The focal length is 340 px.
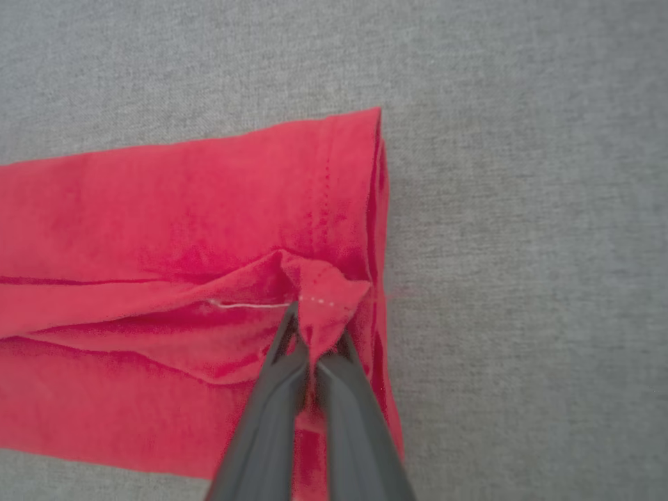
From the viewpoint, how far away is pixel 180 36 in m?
0.140

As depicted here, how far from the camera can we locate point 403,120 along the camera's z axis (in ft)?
0.395

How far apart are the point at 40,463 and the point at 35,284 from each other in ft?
0.248

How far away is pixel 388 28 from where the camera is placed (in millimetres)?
129

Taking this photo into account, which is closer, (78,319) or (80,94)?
(78,319)

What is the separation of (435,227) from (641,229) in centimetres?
5.8

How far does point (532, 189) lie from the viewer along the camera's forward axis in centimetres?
11.2

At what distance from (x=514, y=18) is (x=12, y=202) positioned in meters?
0.196

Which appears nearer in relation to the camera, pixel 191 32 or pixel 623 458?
pixel 623 458

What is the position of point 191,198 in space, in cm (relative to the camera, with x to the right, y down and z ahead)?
(-4.7, -1.7, 11.0)

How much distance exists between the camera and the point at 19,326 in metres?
0.114

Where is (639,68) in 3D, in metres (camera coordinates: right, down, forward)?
(0.099, -0.059, 0.116)

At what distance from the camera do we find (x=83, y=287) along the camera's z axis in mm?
114

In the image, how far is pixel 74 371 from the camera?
11.8 centimetres

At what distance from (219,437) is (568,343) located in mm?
111

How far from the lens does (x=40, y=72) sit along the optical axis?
0.147 metres

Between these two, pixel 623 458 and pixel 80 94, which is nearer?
pixel 623 458
